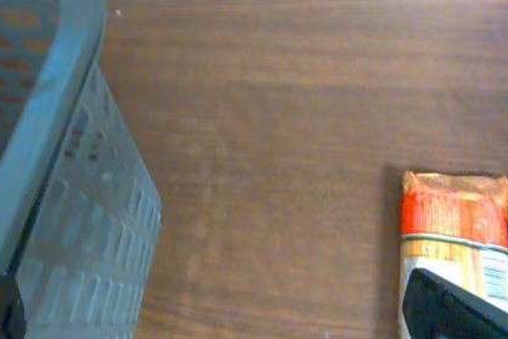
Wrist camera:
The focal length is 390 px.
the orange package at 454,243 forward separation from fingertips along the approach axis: 0.19 m
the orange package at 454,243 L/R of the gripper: right
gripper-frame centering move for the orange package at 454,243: right: 0.20 m and down: 0.14 m
